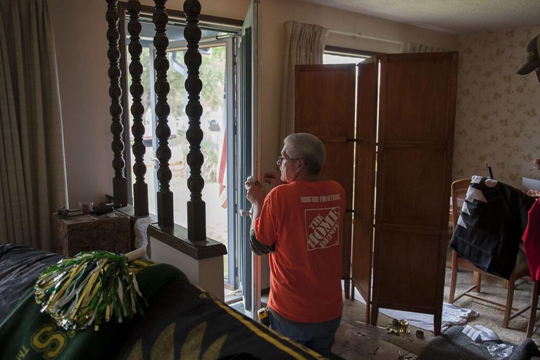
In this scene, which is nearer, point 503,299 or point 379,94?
point 379,94

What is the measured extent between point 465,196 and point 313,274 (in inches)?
73.8

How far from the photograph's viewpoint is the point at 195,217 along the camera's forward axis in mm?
1695

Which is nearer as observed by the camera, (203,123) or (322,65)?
(322,65)

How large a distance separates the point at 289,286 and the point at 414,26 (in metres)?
4.34

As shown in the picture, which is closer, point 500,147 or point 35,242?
point 35,242

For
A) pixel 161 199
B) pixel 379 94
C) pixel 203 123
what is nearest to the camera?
pixel 161 199

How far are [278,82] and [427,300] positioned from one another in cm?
216

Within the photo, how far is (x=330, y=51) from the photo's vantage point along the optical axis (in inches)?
171

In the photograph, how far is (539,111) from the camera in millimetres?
5338

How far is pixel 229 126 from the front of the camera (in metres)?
3.78

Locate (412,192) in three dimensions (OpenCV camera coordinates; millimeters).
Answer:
(970, 88, 2925)

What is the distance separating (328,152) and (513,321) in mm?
1920

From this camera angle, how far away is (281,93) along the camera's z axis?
3.82m

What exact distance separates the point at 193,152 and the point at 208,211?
2.81 m

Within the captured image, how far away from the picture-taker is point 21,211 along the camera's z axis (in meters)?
2.37

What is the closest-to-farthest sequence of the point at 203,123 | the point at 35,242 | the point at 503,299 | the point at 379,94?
the point at 35,242
the point at 379,94
the point at 503,299
the point at 203,123

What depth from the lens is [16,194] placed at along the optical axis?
7.71 ft

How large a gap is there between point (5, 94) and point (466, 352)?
126 inches

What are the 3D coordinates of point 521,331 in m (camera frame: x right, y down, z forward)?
(1.82, 1.10, 3.10)

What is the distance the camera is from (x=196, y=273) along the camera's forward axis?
5.28ft

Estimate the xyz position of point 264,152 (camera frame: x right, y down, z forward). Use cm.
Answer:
(-5, -24, 380)

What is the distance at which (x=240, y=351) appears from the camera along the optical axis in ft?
2.94
